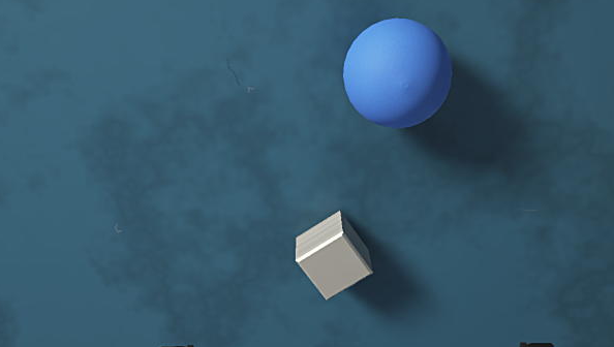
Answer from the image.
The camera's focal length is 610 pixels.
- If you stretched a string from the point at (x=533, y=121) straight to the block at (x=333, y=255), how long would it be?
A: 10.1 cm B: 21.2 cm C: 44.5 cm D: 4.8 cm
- A: 10.1 cm
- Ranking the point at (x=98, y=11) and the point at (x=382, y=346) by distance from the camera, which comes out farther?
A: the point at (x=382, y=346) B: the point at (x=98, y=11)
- A: the point at (x=382, y=346)
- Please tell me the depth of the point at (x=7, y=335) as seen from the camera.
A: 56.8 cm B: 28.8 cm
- B: 28.8 cm
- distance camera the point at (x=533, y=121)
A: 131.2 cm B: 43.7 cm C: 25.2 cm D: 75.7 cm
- C: 25.2 cm
